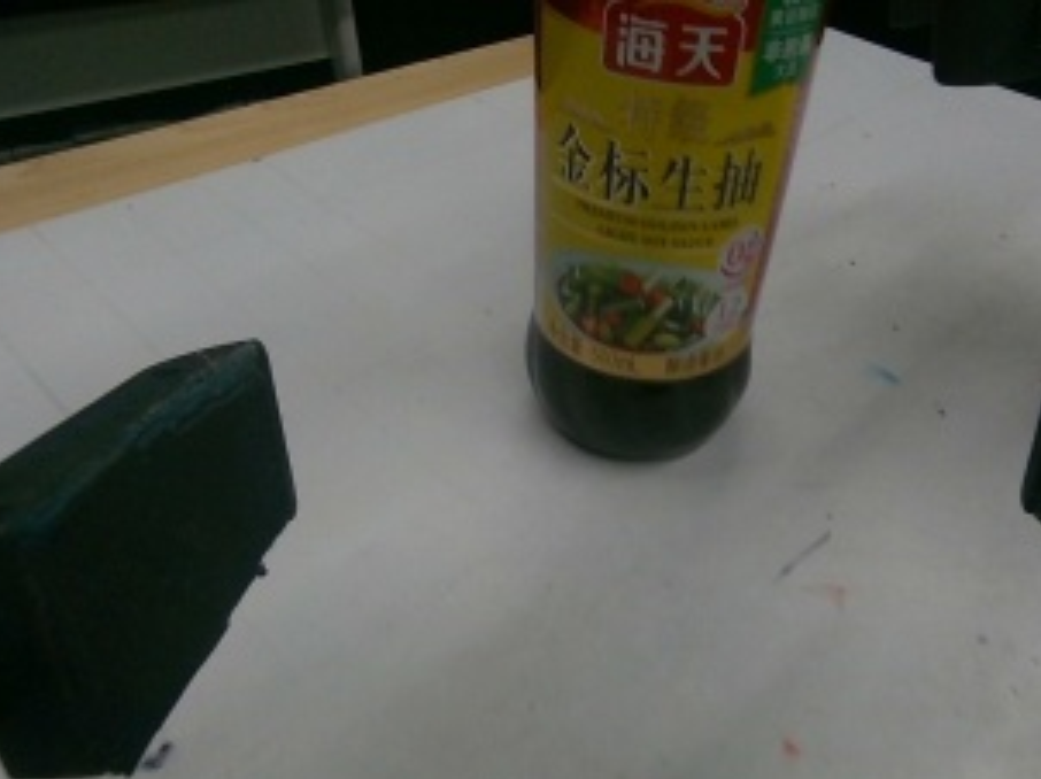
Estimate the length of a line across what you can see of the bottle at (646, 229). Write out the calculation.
True size ≈ 5.6 cm
Edge pixels: (534, 227), (772, 232)
Apparent size = sqrt((772 - 534)^2 + (232 - 227)^2) = 238 px
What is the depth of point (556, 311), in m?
0.187
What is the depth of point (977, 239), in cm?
33.0
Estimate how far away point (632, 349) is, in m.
0.183
